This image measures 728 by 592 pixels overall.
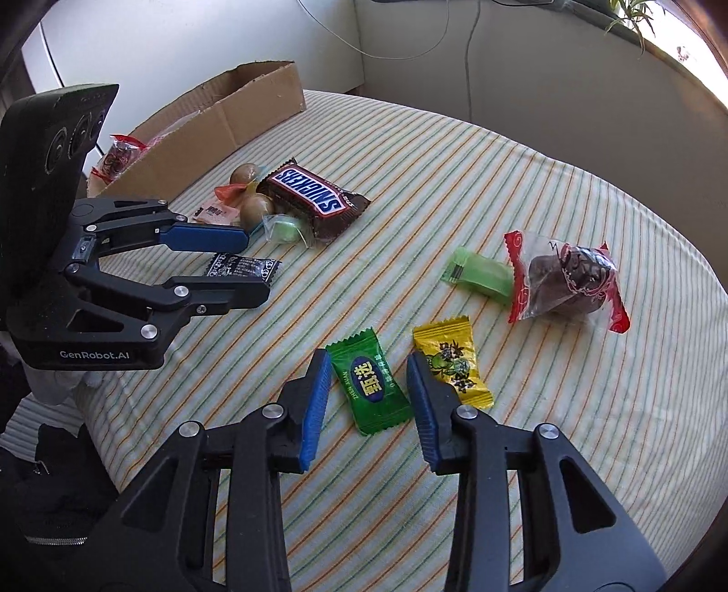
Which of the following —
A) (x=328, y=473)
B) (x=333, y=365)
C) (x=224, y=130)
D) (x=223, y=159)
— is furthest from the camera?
(x=223, y=159)

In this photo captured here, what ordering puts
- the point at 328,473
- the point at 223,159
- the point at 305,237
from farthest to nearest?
the point at 223,159 > the point at 305,237 > the point at 328,473

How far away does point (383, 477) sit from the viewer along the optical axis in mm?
99

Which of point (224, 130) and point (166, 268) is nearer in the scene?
point (166, 268)

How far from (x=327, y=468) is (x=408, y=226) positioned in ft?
0.455

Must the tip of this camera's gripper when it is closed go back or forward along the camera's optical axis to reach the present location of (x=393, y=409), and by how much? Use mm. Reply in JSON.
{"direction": "back", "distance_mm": 18}

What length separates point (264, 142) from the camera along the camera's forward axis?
24.3 cm

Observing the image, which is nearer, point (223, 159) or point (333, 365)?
point (333, 365)

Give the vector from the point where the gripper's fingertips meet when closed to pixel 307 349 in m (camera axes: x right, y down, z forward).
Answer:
(-0.030, -0.006, 0.005)

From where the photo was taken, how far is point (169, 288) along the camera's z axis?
0.341 ft

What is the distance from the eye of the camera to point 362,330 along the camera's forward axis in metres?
0.135

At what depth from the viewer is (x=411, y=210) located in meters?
0.172

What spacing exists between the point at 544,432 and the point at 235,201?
0.228 metres

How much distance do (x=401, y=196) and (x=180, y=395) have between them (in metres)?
0.184

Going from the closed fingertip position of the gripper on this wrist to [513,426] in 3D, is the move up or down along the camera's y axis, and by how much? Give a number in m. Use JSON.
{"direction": "down", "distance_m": 0.026}

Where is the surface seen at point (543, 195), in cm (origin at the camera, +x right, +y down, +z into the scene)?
(13.1, -6.7, 16.8)

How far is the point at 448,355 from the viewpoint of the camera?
119 millimetres

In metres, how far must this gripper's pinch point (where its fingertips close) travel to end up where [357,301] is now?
0.033

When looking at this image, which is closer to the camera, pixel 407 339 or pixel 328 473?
pixel 328 473

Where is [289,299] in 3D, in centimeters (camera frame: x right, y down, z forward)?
(-4.1, 0.7, 15.0)

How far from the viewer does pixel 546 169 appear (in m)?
0.182

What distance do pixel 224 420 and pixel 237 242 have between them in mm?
108

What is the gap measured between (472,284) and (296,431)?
11.0cm

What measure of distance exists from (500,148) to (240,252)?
0.222 metres

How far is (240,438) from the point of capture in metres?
0.061

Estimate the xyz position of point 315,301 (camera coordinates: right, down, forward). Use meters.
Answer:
(-0.026, 0.007, 0.148)

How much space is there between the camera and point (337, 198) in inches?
6.45
